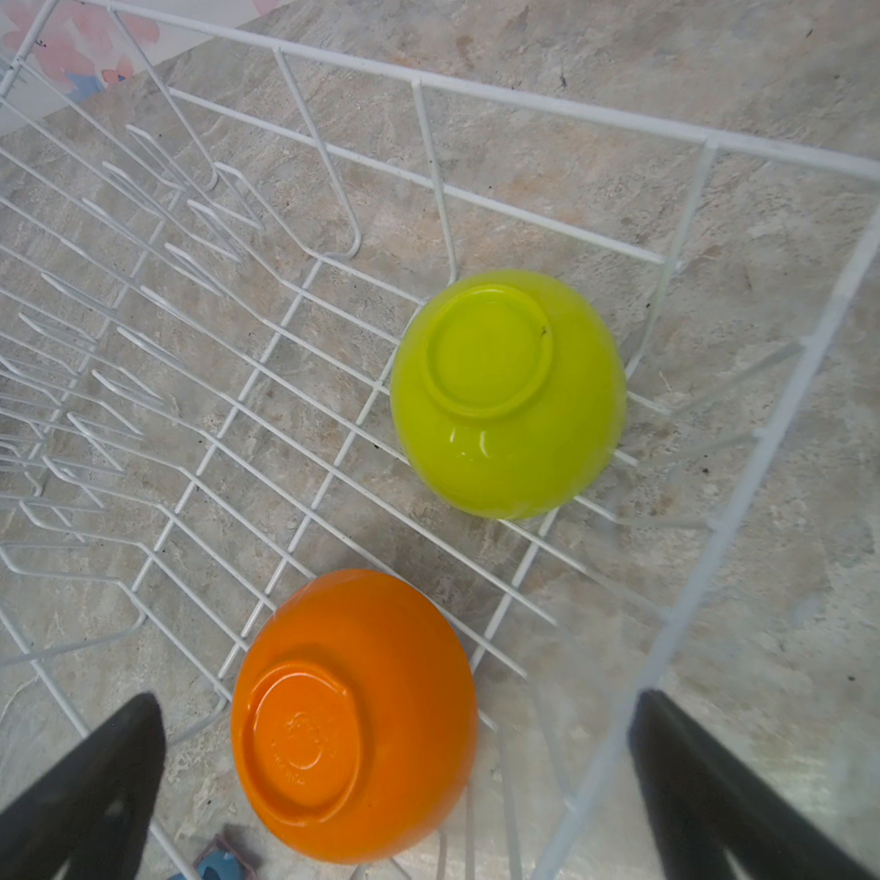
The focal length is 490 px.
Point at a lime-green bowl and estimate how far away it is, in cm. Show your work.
Location: (506, 371)
Endpoints: (469, 278), (547, 510)
Apparent size = √((547 - 469)² + (510 - 278)²) = 245 px
True size ≈ 9.8 cm
Distance = focal length × true size / apparent size = 490 × 9.8 / 245 = 19.6 cm
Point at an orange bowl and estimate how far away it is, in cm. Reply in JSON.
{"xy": [355, 719], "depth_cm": 18.3}
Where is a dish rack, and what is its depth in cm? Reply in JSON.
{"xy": [164, 306], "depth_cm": 36.1}
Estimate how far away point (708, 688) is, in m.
0.214
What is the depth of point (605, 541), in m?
0.240
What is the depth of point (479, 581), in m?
0.257
